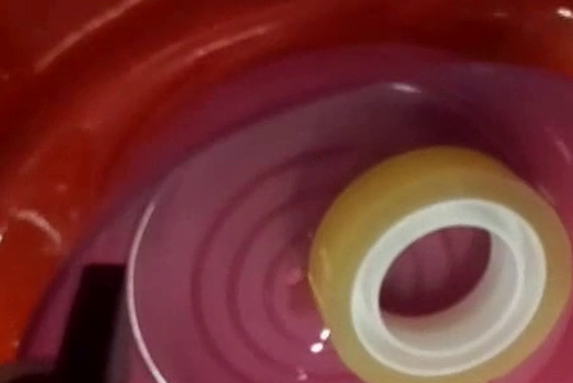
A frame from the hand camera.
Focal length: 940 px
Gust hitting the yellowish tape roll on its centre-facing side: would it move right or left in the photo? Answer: right
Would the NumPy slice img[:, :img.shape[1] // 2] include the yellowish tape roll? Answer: no
